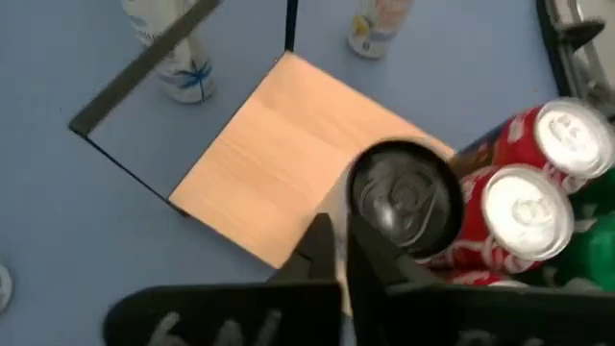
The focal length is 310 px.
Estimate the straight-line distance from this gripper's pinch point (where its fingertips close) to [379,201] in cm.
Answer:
3.7

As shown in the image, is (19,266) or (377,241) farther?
(19,266)

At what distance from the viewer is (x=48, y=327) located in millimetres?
257

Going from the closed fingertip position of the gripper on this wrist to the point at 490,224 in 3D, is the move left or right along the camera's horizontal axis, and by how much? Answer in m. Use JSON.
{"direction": "right", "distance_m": 0.089}

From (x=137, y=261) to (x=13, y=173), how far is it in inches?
5.92

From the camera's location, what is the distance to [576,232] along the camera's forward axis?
201mm

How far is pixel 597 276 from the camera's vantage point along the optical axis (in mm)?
184

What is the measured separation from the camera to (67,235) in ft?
0.931

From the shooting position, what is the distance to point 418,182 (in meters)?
0.143

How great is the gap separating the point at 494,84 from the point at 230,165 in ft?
1.195

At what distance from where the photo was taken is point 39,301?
0.263 meters

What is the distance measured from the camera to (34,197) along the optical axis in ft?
0.955

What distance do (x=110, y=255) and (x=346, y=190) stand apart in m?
0.258

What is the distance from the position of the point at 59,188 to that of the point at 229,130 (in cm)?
17.5

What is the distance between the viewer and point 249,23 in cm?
39.6

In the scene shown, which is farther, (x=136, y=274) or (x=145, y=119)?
(x=145, y=119)

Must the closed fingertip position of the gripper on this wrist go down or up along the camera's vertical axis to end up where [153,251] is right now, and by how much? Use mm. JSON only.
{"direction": "down", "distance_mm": 53}

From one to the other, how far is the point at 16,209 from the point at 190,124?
0.572 ft

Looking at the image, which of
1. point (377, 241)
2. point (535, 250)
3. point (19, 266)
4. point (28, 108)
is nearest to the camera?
point (377, 241)

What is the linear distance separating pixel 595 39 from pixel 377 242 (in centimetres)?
61.7

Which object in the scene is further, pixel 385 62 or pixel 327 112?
pixel 385 62

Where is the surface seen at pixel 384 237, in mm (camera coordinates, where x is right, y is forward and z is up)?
(20, 85, -17)

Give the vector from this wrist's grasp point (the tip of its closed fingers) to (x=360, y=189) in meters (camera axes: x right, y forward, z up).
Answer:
(0.011, 0.030, 0.012)

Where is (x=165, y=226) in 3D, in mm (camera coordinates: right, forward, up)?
(-141, 299, -49)

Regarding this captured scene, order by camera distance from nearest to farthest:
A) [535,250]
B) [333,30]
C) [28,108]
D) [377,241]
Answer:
[377,241] → [535,250] → [28,108] → [333,30]

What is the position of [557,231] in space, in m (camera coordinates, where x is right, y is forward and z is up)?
(0.137, 0.172, -0.031)

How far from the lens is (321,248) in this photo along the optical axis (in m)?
0.077
